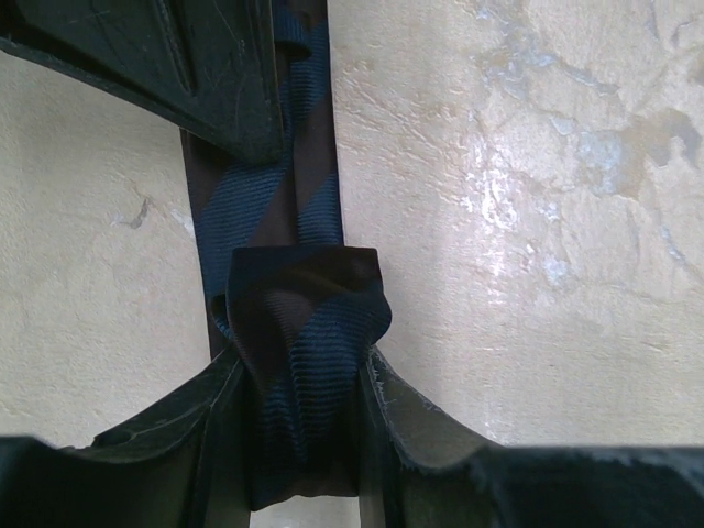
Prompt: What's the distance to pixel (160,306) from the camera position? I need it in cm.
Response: About 16.6 centimeters

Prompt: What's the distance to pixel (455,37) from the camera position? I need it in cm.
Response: About 17.7 centimeters

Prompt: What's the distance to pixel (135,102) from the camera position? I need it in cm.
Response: About 12.3 centimeters

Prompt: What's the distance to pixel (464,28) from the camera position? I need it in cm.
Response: About 17.8 centimeters

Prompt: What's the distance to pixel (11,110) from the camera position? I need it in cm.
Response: About 16.6 centimeters

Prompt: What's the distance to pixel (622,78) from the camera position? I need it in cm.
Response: About 18.0 centimeters

